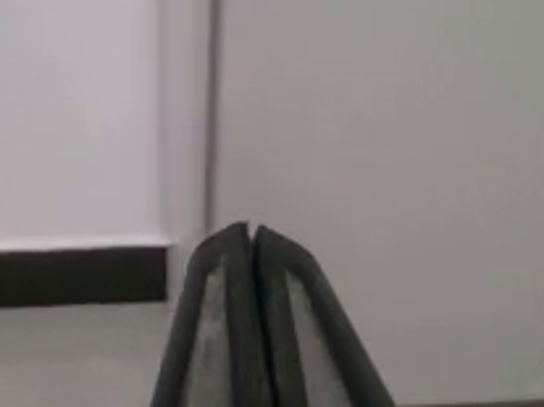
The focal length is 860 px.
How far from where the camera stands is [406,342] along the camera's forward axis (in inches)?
20.33

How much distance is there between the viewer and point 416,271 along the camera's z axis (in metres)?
0.48

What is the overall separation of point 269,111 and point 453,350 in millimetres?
216

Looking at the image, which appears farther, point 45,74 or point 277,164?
point 45,74

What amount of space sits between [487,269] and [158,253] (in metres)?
0.32

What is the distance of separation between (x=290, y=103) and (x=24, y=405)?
38.7 centimetres

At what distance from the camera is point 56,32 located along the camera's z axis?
1.995 ft

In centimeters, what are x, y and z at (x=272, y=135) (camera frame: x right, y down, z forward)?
(-0.2, -3.1, 40.8)

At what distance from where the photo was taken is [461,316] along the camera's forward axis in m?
0.51

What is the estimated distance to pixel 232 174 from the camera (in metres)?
0.42

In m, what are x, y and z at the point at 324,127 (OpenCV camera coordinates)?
(0.023, -0.035, 0.411)

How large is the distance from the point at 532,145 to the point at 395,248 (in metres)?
0.09

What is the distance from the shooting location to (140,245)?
0.72 meters

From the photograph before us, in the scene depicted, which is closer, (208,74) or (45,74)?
(208,74)

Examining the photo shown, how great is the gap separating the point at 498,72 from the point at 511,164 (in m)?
0.06

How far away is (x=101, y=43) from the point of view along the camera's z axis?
618 millimetres

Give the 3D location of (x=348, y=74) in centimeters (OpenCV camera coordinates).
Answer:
(3.2, -5.7, 39.6)

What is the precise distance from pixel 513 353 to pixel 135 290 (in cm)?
33.6

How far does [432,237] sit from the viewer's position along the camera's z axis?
46.7 centimetres

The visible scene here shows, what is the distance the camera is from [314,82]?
1.298 feet
